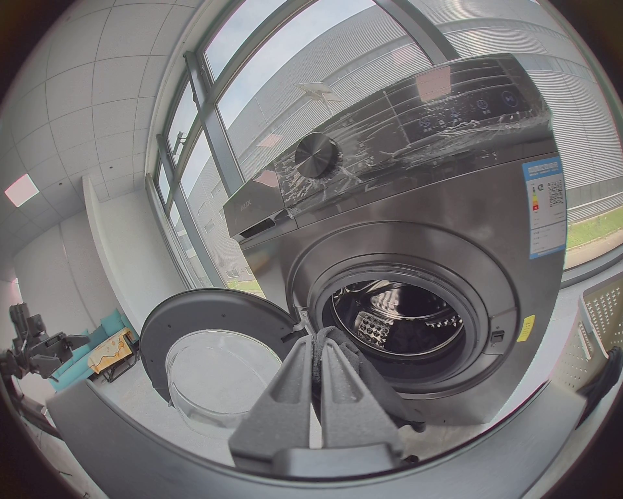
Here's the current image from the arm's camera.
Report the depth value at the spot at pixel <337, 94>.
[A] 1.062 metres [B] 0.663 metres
[B] 0.663 metres
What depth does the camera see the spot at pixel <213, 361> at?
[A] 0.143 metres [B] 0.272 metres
[B] 0.272 metres
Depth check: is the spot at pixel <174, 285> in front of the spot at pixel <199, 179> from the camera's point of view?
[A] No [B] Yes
[A] No
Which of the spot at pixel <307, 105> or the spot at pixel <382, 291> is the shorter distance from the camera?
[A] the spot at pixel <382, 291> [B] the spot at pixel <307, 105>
[A] the spot at pixel <382, 291>
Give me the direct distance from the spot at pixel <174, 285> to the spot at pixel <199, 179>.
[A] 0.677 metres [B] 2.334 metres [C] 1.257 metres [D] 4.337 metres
[B] 2.334 metres
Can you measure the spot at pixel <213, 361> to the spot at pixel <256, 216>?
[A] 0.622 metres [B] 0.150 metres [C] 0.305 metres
[C] 0.305 metres
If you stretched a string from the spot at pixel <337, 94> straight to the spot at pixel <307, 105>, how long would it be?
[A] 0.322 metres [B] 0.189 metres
[B] 0.189 metres
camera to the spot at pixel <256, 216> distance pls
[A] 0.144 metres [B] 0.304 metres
[B] 0.304 metres
